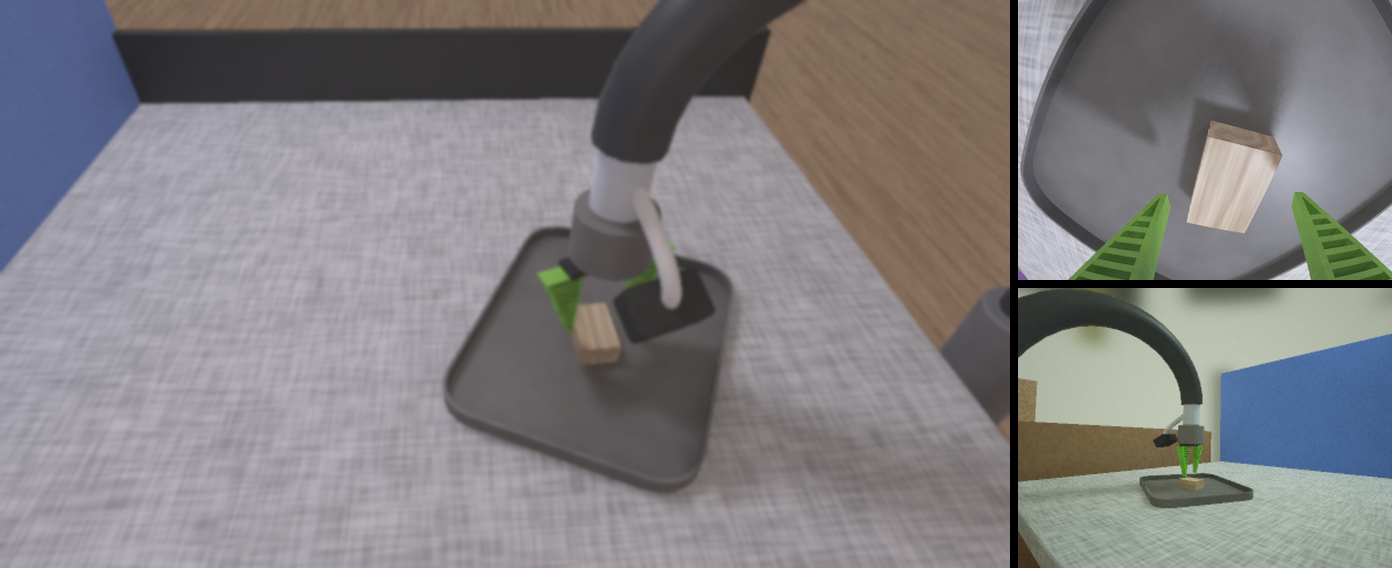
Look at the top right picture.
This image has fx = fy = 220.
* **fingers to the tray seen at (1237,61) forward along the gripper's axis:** 3 centimeters
